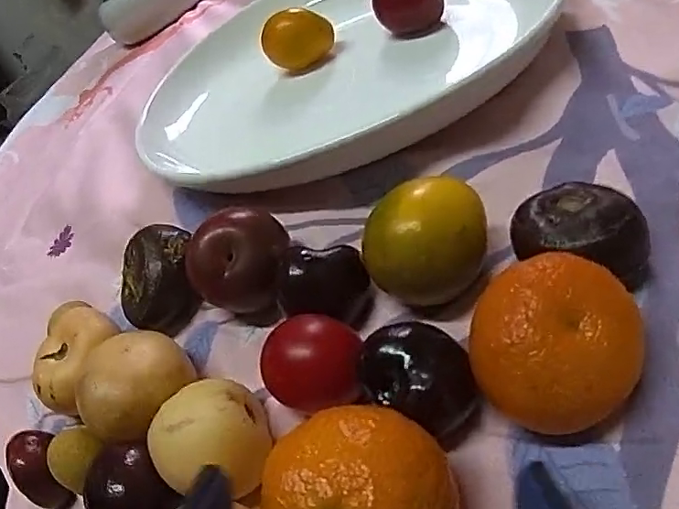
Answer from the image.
Prompt: in this photo, which way does the white oval plate at pixel (227,123) have to slide to end up at the orange fruit at pixel (557,338): right or left? Return JSON.
Response: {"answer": "right"}

Prompt: Considering only the vertical axis of the image, is the orange fruit at pixel (557,338) down or up from the white oval plate at pixel (227,123)? Return JSON.
Response: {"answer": "down"}

Prompt: Would a 3 cm gap between the fingers be too small for the orange fruit at pixel (557,338)? Return JSON.
Response: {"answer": true}

Prompt: Relative to where the white oval plate at pixel (227,123) is, is the orange fruit at pixel (557,338) closer to the lens or farther from it? Return JSON.
Response: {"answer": "closer"}

